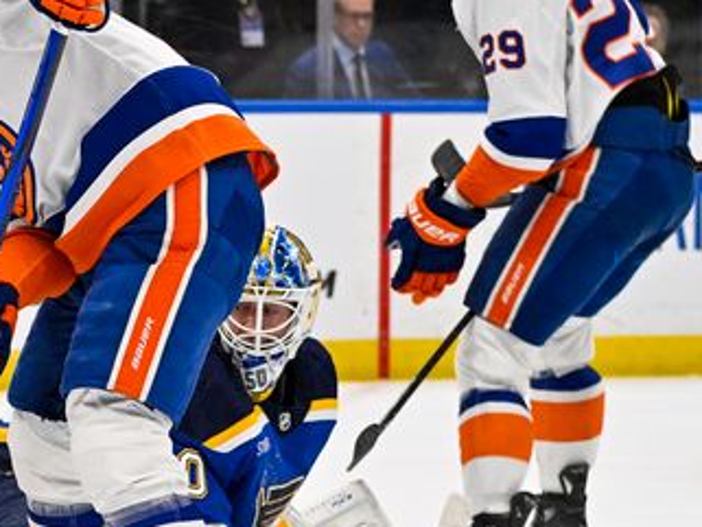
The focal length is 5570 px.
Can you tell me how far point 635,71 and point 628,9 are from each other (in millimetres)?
104

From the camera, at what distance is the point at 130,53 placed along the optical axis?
6502 mm

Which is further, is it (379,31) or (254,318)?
(379,31)

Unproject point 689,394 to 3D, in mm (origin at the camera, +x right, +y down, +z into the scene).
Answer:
(892, 345, 14665)

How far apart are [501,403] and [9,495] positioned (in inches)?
52.4

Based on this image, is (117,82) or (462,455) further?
(462,455)

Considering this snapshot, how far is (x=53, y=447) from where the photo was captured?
6735 millimetres

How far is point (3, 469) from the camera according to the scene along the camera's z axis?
26.0 feet

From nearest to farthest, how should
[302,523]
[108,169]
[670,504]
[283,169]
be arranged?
[108,169] < [302,523] < [670,504] < [283,169]

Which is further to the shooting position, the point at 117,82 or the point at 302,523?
the point at 302,523

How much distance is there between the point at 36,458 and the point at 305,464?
4.11ft

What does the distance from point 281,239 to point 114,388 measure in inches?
59.7

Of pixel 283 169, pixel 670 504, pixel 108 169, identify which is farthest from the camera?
pixel 283 169

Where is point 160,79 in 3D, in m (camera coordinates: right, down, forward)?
(-0.22, -0.21, 6.50)

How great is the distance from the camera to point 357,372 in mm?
15173

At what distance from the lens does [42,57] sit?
252 inches

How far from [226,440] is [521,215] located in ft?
5.82

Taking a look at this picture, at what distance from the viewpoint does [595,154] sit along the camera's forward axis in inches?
359

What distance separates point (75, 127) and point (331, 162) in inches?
337

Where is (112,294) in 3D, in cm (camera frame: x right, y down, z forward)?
(-27, 3, 635)

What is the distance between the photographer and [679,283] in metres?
15.5

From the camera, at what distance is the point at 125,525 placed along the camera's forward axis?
619 cm

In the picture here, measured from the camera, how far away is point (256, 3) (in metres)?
15.8
